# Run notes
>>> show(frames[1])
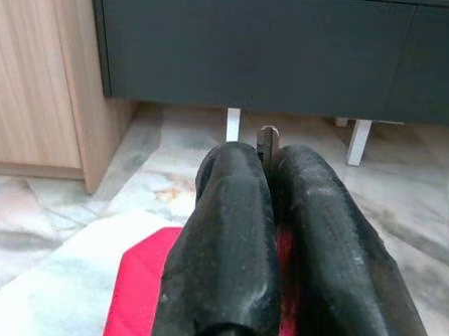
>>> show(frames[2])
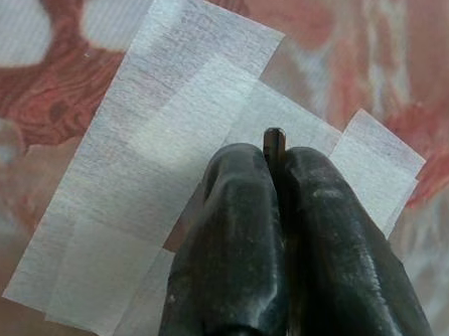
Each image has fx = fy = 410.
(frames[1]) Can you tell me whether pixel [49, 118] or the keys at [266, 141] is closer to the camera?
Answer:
keys at [266, 141]
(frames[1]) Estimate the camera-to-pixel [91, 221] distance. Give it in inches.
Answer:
40
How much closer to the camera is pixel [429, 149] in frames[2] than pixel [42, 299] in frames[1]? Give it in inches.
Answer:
28
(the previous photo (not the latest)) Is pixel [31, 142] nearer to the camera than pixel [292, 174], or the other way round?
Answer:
pixel [292, 174]
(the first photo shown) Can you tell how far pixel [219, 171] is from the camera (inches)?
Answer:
3
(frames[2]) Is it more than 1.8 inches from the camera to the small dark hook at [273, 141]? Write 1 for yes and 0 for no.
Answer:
1
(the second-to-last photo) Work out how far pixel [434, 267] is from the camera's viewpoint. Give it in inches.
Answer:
38
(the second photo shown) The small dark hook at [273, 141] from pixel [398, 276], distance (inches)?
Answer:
2
